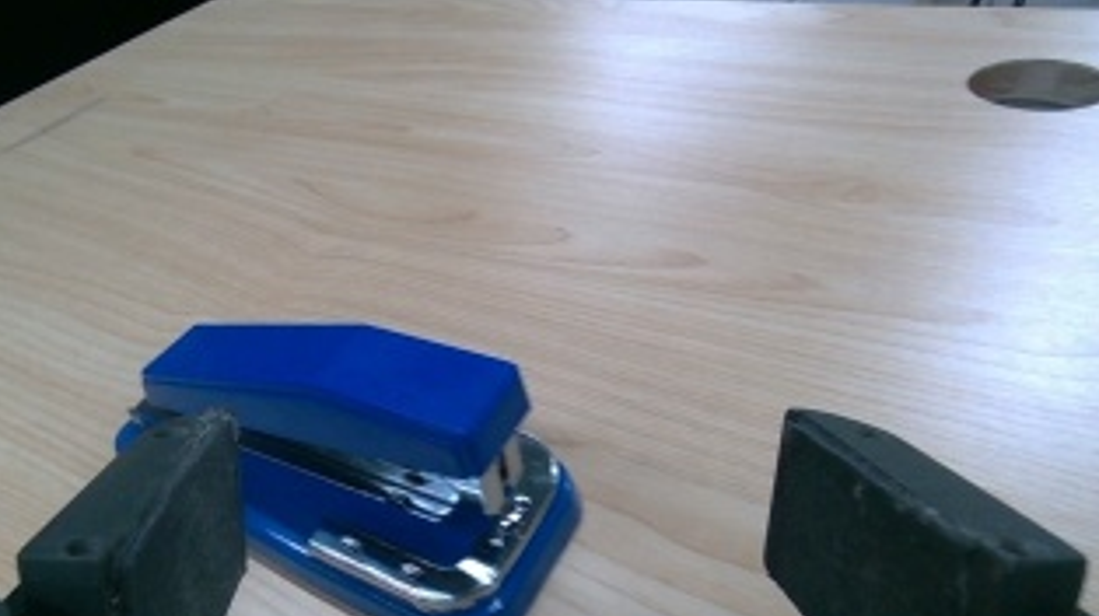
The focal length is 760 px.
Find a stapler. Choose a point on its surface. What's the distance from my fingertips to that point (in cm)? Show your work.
Where the fingertips would meet: at (506, 460), depth ~ 11.2 cm
Stapler: at (414, 509), depth ~ 17.4 cm
Forward = object depth - fingertip depth = 17.4 - 11.2 = 6.2 cm
Right of the fingertips ~ -1.6 cm
Down from the fingertips ~ 1.5 cm
Total distance = sqrt(forward**2 + right**2 + down**2) = sqrt(6.2**2 + (-1.6)**2 + 1.5**2) = 6.6 cm
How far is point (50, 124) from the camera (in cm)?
45.6
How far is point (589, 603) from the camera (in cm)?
17.6
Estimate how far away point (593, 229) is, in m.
0.284
